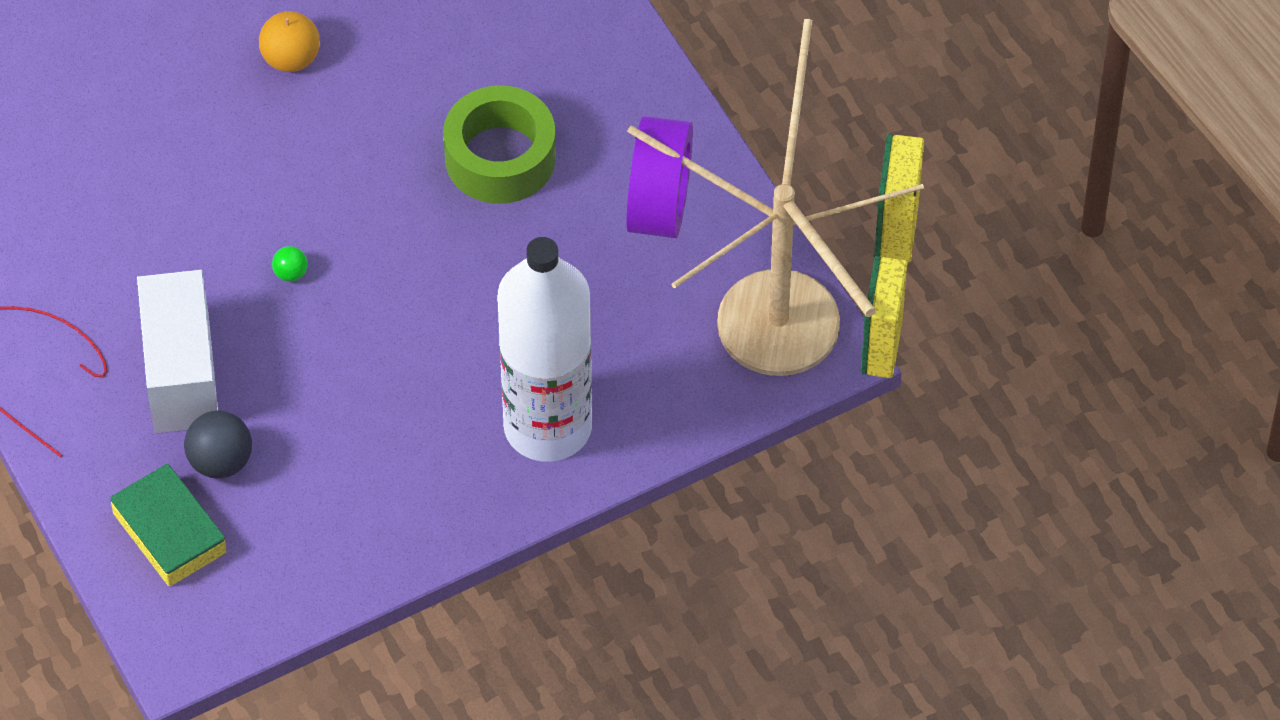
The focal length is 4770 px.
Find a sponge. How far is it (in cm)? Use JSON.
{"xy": [901, 206], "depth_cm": 464.6}
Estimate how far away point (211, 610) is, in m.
4.618
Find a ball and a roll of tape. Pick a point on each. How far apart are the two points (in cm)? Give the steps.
Ball: pixel (218, 444), depth: about 464.6 cm
Roll of tape: pixel (659, 178), depth: about 462.5 cm
Difference in the image plane: about 50.1 cm
Depth difference = 464.6 - 462.5 = 2.1 cm
Distance = sqrt(difference in the image plane^2 + depth difference^2) = sqrt(50.1^2 + 2.1^2) = 50.1 cm
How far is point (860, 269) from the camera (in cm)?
580.1
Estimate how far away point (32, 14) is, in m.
5.000
